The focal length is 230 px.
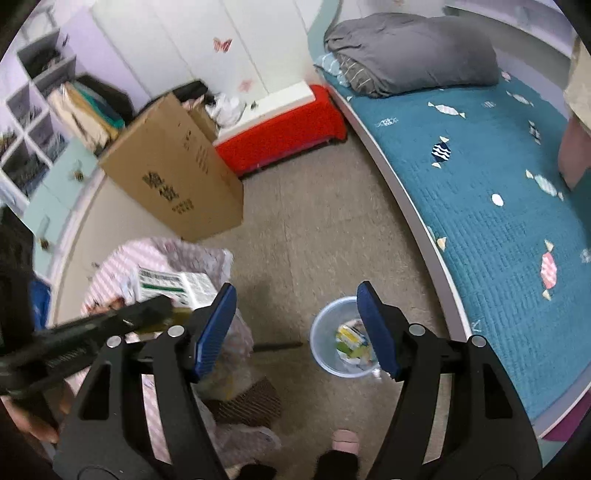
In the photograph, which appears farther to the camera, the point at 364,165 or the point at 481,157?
the point at 364,165

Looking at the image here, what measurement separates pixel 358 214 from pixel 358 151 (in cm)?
48.6

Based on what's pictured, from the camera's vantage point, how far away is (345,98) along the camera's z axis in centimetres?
99.2

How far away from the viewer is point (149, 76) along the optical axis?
1.054 metres

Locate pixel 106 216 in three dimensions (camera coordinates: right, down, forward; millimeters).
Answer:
(-965, -58, 848)

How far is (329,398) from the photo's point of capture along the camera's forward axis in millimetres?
707

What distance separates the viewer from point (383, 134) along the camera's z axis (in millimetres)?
745

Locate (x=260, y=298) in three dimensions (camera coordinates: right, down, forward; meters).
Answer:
(-0.179, 0.342, 1.058)

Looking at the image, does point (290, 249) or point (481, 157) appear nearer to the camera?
point (481, 157)

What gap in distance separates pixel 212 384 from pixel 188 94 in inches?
56.41

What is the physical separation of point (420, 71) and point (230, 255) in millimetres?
1070

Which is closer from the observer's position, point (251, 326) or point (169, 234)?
point (251, 326)

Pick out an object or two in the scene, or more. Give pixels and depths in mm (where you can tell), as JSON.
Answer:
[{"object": "bin", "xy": [342, 342], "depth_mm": 749}, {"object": "bed", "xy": [499, 207]}, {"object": "floor", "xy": [314, 236], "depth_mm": 1138}]

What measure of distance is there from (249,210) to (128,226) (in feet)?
2.467

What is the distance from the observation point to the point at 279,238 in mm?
1209

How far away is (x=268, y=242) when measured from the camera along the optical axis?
1.223 metres

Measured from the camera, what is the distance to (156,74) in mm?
1066

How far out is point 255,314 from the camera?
1.019 meters
